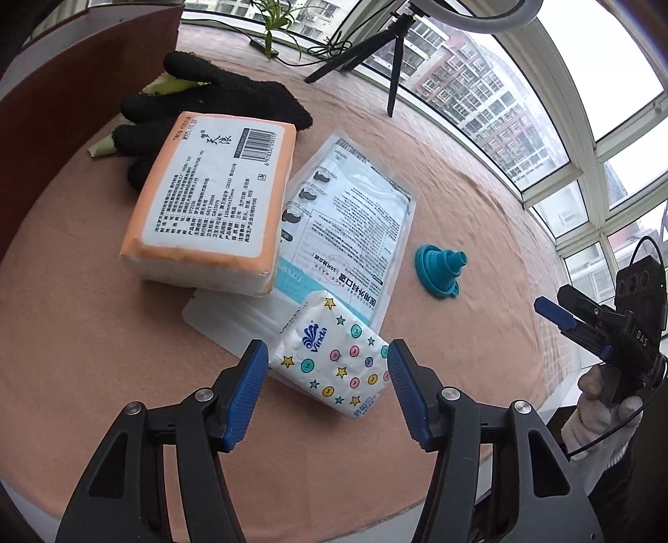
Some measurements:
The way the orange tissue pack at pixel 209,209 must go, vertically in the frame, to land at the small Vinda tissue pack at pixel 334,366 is down.
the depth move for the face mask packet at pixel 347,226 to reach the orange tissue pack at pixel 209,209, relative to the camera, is closer
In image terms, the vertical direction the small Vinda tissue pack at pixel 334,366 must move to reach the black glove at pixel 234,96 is up.
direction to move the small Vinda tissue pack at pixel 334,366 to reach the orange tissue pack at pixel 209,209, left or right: left
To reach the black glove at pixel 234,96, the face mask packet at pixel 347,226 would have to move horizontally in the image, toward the left.
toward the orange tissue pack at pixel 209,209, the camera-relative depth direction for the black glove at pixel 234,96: closer
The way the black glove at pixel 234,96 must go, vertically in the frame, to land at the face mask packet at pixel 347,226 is down.
